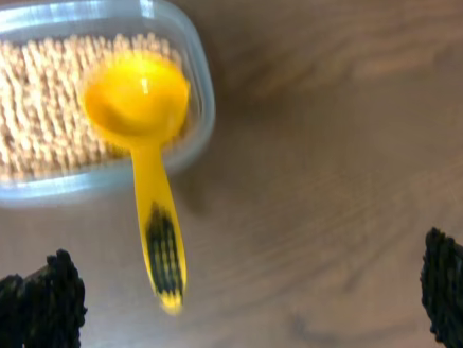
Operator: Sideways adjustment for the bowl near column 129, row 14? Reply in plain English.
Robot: Probably 3.0 inches to the left.
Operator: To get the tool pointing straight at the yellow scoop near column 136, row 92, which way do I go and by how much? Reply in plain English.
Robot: Approximately 2.8 inches to the left and 0.5 inches up.
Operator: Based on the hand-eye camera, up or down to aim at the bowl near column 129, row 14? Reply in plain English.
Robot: Go up.
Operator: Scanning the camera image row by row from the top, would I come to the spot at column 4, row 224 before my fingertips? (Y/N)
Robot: Y.
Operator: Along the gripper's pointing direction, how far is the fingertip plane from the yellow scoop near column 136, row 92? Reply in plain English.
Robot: About 6.1 inches along the axis.
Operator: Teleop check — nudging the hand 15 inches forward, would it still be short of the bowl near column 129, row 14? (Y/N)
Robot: N
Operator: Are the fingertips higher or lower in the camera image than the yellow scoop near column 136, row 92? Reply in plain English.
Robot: The fingertips are lower in the camera image.
